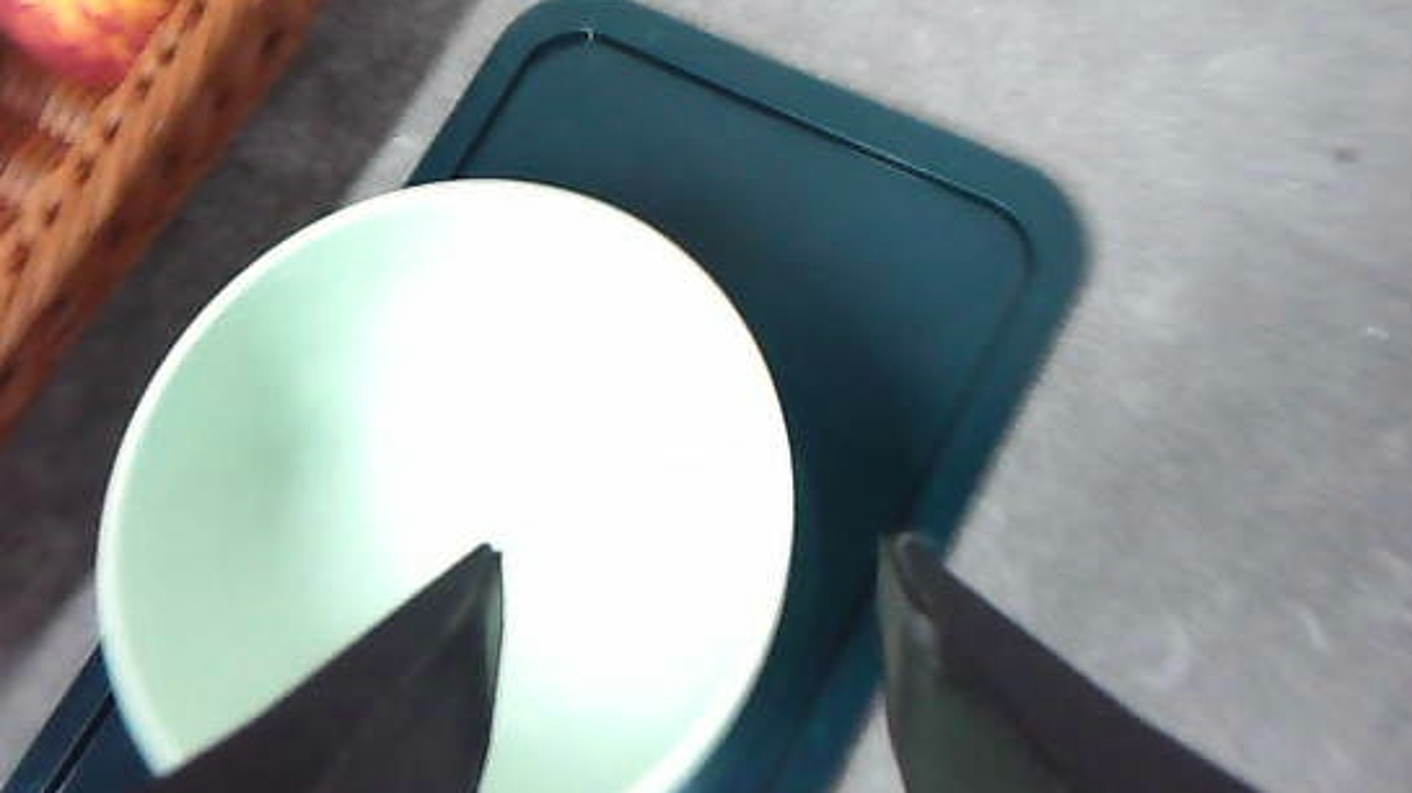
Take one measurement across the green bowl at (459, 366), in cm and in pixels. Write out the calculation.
Real size ≈ 13.1 cm
Opposite edges: (150, 386), (762, 654)
Apparent size = √((762 − 150)² + (654 − 386)²) = 668 px
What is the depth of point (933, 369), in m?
0.27
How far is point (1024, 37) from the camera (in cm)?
30.1
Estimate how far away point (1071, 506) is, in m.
0.26
